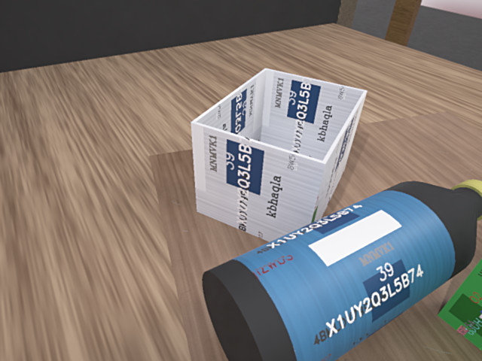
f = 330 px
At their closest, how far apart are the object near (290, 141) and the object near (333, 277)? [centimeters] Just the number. 0.6
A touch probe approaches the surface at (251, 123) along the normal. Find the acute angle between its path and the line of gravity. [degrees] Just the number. 90
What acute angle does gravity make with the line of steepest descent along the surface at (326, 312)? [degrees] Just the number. 47
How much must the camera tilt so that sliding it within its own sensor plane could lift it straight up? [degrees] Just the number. 39
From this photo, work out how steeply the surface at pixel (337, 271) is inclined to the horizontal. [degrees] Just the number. 20
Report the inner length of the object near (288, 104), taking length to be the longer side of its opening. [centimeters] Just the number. 12.0
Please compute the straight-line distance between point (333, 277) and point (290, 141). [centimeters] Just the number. 20.9
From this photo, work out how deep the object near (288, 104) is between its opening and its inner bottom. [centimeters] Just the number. 8.4
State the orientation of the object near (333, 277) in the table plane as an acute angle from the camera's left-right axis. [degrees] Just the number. 31
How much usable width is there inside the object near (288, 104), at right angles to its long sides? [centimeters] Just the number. 9.2
